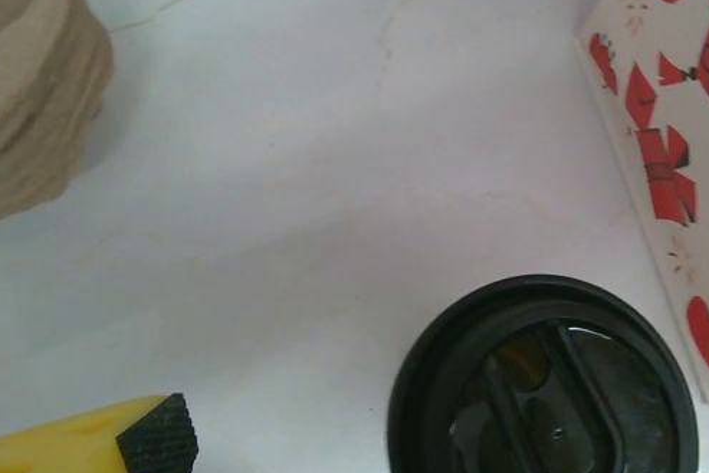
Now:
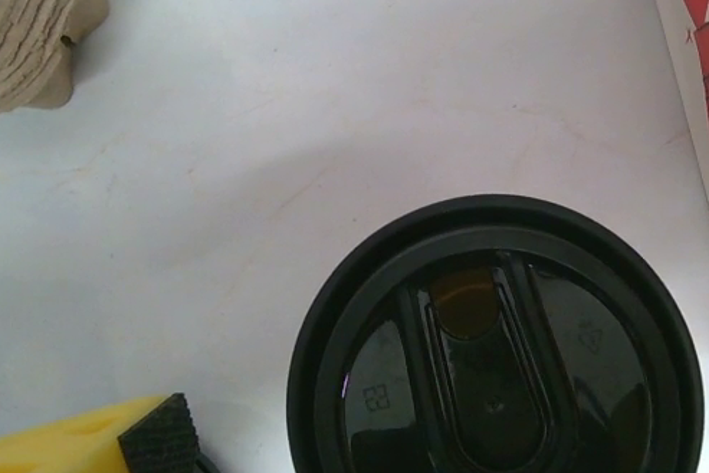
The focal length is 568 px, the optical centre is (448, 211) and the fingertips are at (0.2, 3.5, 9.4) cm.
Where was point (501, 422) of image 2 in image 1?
[567, 451]
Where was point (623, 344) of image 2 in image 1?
[650, 386]
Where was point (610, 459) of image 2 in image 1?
[649, 471]
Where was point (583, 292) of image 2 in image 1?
[619, 348]
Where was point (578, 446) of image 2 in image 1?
[627, 465]
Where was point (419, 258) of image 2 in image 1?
[503, 333]
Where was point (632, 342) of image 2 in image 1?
[659, 381]
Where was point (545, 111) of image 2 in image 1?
[515, 195]
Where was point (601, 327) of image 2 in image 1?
[633, 374]
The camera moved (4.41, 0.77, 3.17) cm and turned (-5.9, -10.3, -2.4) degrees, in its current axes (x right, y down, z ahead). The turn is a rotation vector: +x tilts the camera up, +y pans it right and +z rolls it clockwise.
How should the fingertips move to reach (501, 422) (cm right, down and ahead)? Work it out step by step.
In image 1: (567, 451)
Lens distortion: small
With the camera's turn undone = (567, 451) rotated by (5.9, 10.3, 2.4) degrees = (663, 402)
Disparity in x = 663 - 501 = 162 px
Pixels from centre = 663 - 448 = 215 px
Depth = (focal length * move right - pixels from centre * move ahead) / disparity = (568 * 4.41 - 215 * 3.17) / 162 = (2504.88 - 681.55) / 162 = 1823.33 / 162 = 11.3 cm
Right of the camera = (x - centre x) * depth / focal length = (501 - 448) * 11.3 / 568 = 1.1 cm
Down from the camera = (y - centre y) * depth / focal length = (422 - 211) * 11.3 / 568 = 4.2 cm
Offset = (right, down, depth) - fingertips = (1.1, 4.2, 11.3) - (0.2, 3.5, 9.4) = (0.9, 0.7, 1.9) cm
Between the fingers? maybe
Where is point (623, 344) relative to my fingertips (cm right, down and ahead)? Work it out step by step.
In image 1: (650, 386)
Lens distortion: small
With the camera's turn undone = (650, 386) rotated by (5.9, 10.3, 2.4) degrees = (759, 346)
Disparity in x = 759 - 623 = 136 px
Pixels from centre = 759 - 448 = 311 px
Depth = (focal length * move right - pixels from centre * move ahead) / disparity = (568 * 4.41 - 311 * 3.17) / 136 = (2504.88 - 985.87) / 136 = 1519.01 / 136 = 11.2 cm
Right of the camera = (x - centre x) * depth / focal length = (623 - 448) * 11.2 / 568 = 3.5 cm
Down from the camera = (y - centre y) * depth / focal length = (344 - 211) * 11.2 / 568 = 2.6 cm
Offset = (right, down, depth) - fingertips = (3.5, 2.6, 11.2) - (0.2, 3.5, 9.4) = (3.3, -0.9, 1.8) cm
Between the fingers? no
